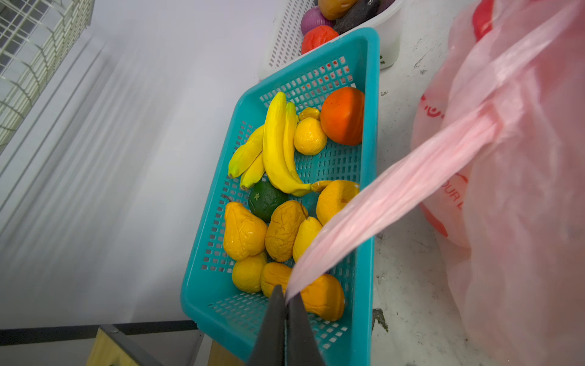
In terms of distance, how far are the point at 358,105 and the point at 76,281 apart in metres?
0.441

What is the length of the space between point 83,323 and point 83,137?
243 mm

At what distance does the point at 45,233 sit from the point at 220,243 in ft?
0.692

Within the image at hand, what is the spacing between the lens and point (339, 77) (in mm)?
302

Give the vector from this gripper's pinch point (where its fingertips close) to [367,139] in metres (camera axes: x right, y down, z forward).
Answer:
(0.076, -0.087, 0.099)

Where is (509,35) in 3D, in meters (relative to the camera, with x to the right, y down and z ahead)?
(0.103, -0.062, 0.095)

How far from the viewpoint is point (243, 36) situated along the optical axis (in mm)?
428

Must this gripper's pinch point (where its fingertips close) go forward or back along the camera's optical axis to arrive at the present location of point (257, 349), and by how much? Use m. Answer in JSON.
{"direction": "back", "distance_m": 0.033}

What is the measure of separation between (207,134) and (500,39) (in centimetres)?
38.9

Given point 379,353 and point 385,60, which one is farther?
point 385,60

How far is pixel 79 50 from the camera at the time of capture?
262 mm

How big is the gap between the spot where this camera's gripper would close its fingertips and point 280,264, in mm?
215

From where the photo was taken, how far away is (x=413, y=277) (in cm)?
22.3

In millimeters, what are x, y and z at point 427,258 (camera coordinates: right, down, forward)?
(151, 78, 221)

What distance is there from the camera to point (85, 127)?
274 mm

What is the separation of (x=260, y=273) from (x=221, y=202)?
12.5cm

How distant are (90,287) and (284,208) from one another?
293 mm

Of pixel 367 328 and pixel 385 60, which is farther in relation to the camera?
pixel 385 60

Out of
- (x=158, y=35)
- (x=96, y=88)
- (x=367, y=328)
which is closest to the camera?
(x=367, y=328)

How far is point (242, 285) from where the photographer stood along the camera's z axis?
30.1 centimetres

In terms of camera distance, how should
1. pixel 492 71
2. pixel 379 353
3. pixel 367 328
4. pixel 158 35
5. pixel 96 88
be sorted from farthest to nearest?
pixel 158 35, pixel 96 88, pixel 379 353, pixel 367 328, pixel 492 71

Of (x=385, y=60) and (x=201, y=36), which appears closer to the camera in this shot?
(x=385, y=60)

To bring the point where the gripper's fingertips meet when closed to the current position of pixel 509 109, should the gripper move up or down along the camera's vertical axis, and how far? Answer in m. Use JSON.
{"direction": "up", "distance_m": 0.077}

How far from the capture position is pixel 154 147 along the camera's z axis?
1.092ft

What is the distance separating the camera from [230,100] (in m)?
0.419

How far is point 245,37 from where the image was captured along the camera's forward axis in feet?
1.418

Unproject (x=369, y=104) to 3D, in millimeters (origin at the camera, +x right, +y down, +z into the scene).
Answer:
(82, -71, 205)
